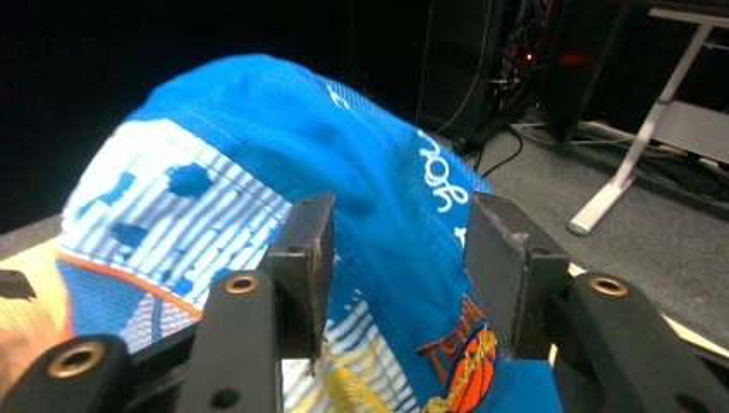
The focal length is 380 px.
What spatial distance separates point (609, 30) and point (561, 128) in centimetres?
43.0

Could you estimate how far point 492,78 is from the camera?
63.20 inches

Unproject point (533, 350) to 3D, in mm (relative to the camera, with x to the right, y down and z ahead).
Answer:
(36, 30, 78)

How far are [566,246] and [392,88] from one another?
0.892 meters

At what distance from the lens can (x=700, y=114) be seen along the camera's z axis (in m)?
1.241

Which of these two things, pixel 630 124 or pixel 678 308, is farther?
pixel 630 124

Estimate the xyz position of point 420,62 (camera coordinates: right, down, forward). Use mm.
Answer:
(213, -540, 1408)

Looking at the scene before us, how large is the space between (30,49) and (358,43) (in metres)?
0.979

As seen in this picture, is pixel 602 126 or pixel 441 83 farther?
pixel 602 126

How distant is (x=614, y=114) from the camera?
5.782ft

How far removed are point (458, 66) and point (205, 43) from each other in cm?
86.2

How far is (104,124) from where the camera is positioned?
3.638ft

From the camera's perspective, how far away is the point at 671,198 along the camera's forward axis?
1491mm

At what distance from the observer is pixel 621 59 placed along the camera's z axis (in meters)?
1.630

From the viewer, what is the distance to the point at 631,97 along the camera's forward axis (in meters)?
1.680

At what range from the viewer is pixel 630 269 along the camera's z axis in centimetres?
121.2

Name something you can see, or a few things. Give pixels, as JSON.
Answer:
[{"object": "cap", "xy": [258, 155]}]
